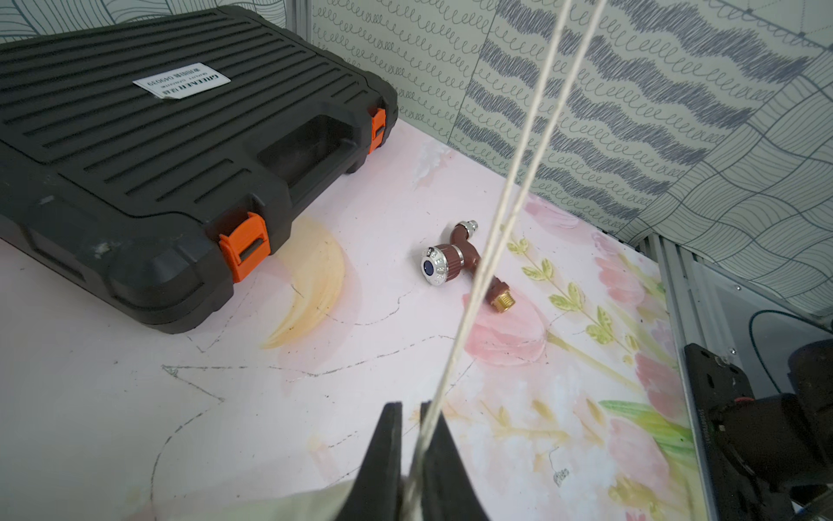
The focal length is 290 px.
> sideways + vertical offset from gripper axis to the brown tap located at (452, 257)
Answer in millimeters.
Right 43 mm and down 50 mm
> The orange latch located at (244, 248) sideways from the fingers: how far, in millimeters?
Left 128 mm
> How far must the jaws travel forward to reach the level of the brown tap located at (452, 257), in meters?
0.203 m
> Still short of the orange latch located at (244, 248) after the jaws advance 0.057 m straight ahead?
Yes
